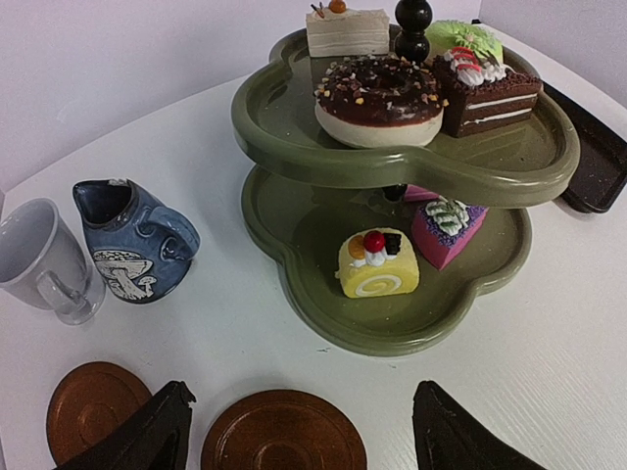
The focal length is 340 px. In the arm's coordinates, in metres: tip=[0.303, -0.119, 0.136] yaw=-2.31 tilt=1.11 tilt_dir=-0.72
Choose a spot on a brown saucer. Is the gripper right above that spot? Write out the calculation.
Brown saucer: pixel (282, 432)
Going straight down, the gripper lands at: (313, 430)
Gap right in the picture ≈ -0.021 m
Gap up in the picture ≈ -0.001 m
Picture right, in the arm's axes = (cos(yaw), sin(yaw)) = (cos(-2.31), sin(-2.31)) = (-0.674, -0.739)
Picture up, in the arm's axes = (-sin(yaw), cos(yaw)) = (0.739, -0.674)
Move = gap right * picture right + gap up * picture up = -0.021 * (-0.674, -0.739) + (-0.001) * (0.739, -0.674) = (0.013, 0.016) m
Target = tip + move = (0.303, -0.119) + (0.013, 0.016) = (0.316, -0.103) m
Length of the move = sqrt(0.013^2 + 0.016^2) = 0.021 m
Lined up (within 0.02 m)? 0.021 >= 0.02, so no
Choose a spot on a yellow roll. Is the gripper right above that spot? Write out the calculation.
Yellow roll: pixel (377, 264)
Going straight down, the gripper lands at: (313, 430)
Gap right in the picture ≈ 0.046 m
Gap up in the picture ≈ 0.103 m
Picture right, in the arm's axes = (cos(yaw), sin(yaw)) = (cos(-2.31), sin(-2.31)) = (-0.674, -0.739)
Picture up, in the arm's axes = (-sin(yaw), cos(yaw)) = (0.739, -0.674)
Move = gap right * picture right + gap up * picture up = 0.046 * (-0.674, -0.739) + 0.103 * (0.739, -0.674) = (0.045, -0.103) m
Target = tip + move = (0.303, -0.119) + (0.045, -0.103) = (0.348, -0.222) m
Length of the move = sqrt(0.045^2 + (-0.103)^2) = 0.112 m
Lined up (within 0.02 m)? 0.112 >= 0.02, so no
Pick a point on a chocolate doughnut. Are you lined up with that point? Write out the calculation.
Chocolate doughnut: pixel (380, 96)
Going straight down, the gripper lands at: (313, 430)
Gap right in the picture ≈ 0.037 m
Gap up in the picture ≈ 0.121 m
Picture right, in the arm's axes = (cos(yaw), sin(yaw)) = (cos(-2.31), sin(-2.31)) = (-0.674, -0.739)
Picture up, in the arm's axes = (-sin(yaw), cos(yaw)) = (0.739, -0.674)
Move = gap right * picture right + gap up * picture up = 0.037 * (-0.674, -0.739) + 0.121 * (0.739, -0.674) = (0.064, -0.109) m
Target = tip + move = (0.303, -0.119) + (0.064, -0.109) = (0.367, -0.228) m
Length of the move = sqrt(0.064^2 + (-0.109)^2) = 0.126 m
Lined up (within 0.02 m)? 0.126 >= 0.02, so no
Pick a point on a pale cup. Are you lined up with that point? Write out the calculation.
Pale cup: pixel (39, 257)
Going straight down, the gripper lands at: (313, 430)
Gap right in the picture ≈ -0.189 m
Gap up in the picture ≈ 0.084 m
Picture right, in the arm's axes = (cos(yaw), sin(yaw)) = (cos(-2.31), sin(-2.31)) = (-0.674, -0.739)
Picture up, in the arm's axes = (-sin(yaw), cos(yaw)) = (0.739, -0.674)
Move = gap right * picture right + gap up * picture up = -0.189 * (-0.674, -0.739) + 0.084 * (0.739, -0.674) = (0.189, 0.083) m
Target = tip + move = (0.303, -0.119) + (0.189, 0.083) = (0.492, -0.036) m
Length of the move = sqrt(0.189^2 + 0.083^2) = 0.206 m
Lined up (within 0.02 m)? 0.206 >= 0.02, so no
